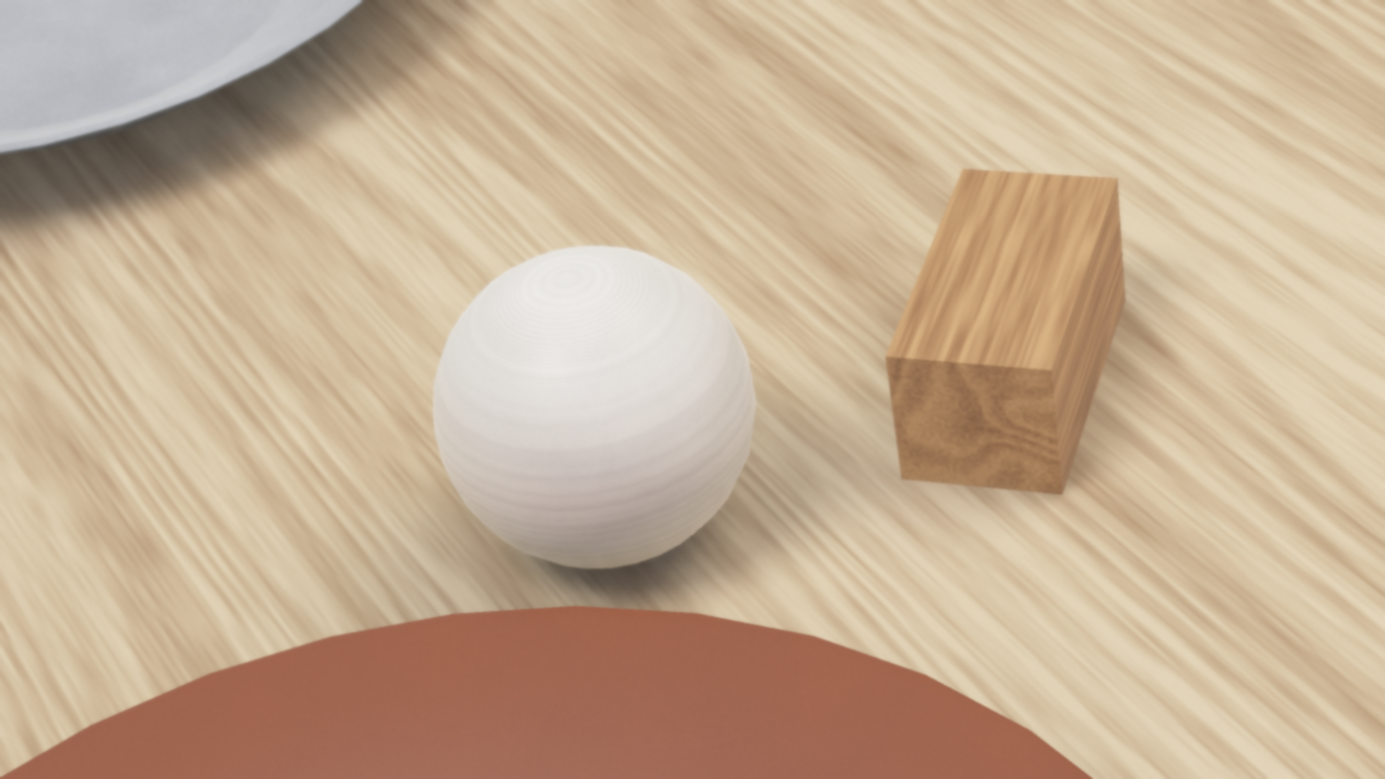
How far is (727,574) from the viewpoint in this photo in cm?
50.2

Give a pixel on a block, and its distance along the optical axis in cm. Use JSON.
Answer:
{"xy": [1008, 331], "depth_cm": 49.8}

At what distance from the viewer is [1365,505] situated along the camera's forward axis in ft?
1.615

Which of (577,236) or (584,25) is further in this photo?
(584,25)

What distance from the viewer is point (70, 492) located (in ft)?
1.794

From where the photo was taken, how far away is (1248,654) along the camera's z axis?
469 millimetres

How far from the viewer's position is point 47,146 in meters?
0.641

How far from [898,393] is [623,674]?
75 millimetres

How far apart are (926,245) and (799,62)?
0.076 metres

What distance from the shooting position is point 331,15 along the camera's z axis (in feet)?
2.048

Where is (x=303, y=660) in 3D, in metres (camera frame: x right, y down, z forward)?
(-0.064, 0.045, 0.475)

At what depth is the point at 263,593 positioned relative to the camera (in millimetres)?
516

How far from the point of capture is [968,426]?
0.502 m

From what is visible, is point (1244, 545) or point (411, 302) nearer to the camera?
point (1244, 545)

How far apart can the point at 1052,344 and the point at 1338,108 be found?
0.410 ft

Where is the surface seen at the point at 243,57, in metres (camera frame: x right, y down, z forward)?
(-0.101, -0.074, 0.646)

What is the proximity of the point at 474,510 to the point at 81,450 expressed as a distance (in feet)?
0.341
